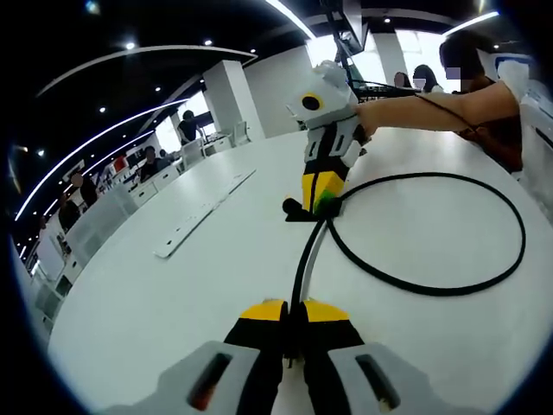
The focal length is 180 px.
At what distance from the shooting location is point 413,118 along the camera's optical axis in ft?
0.702

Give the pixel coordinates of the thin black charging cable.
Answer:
[432, 290]

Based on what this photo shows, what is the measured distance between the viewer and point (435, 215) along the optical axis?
14.9 cm

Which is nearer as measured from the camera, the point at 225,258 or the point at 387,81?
the point at 225,258

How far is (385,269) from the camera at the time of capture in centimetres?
12.6

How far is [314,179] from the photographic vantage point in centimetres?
21.2

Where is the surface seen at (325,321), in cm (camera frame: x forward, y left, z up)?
(7.8, -1.7, -5.4)

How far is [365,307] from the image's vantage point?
10.7cm

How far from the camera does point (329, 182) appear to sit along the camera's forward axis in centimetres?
19.1

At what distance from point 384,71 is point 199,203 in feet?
16.204

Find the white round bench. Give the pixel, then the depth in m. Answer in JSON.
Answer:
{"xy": [155, 303], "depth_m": 0.153}

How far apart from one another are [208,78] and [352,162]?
15.647ft

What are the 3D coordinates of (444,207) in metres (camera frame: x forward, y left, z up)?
(0.151, -0.175, 0.005)

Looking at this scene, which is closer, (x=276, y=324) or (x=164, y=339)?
(x=276, y=324)

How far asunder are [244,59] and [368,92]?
493.4 centimetres

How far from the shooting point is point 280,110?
4601mm

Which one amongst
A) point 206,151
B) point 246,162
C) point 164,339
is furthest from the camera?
point 206,151

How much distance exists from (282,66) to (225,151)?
4576mm

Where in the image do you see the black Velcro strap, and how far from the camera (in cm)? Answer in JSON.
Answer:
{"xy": [296, 210], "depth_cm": 22.4}

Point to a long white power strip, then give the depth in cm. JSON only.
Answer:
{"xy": [203, 213], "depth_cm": 30.3}

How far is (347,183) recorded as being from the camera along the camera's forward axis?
0.837 ft
